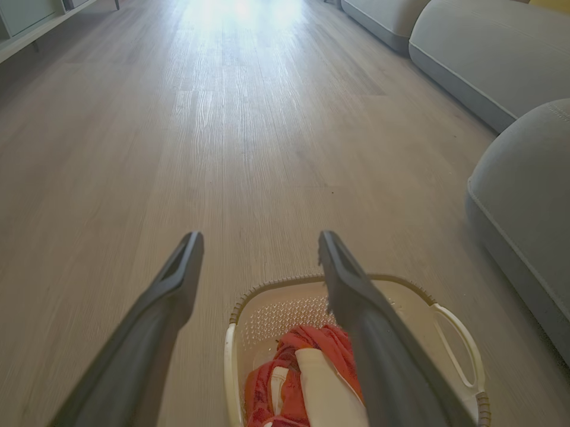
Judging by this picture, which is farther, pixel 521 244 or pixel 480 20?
pixel 480 20

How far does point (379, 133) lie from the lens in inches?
41.36

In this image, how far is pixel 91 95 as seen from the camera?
3.473ft

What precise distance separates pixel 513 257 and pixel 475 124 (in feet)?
2.63

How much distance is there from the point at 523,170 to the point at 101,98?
51.24 inches

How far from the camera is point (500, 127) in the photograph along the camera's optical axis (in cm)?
106.8

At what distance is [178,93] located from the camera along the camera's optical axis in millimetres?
1123

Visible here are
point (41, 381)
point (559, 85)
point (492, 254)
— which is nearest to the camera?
point (41, 381)

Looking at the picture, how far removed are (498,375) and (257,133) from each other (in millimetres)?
861

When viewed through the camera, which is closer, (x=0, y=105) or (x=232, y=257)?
(x=232, y=257)

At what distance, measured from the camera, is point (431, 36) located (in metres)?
1.35

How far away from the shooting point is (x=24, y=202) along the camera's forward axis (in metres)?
0.67

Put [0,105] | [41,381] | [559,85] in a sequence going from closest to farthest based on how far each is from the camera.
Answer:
[41,381] < [559,85] < [0,105]

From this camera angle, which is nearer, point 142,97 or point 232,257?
point 232,257

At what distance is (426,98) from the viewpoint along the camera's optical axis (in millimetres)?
1298

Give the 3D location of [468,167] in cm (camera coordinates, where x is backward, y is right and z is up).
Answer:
(-94.9, 58.7, 14.9)

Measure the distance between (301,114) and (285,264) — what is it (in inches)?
26.87

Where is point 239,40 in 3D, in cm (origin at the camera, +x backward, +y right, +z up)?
(-164.6, -26.9, 102.0)

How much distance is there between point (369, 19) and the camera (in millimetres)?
1877

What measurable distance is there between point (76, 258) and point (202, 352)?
0.34 m

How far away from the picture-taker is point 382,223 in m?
0.74

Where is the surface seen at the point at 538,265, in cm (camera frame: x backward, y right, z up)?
(-52.1, 44.5, -9.2)

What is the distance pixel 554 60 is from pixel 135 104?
1.38m
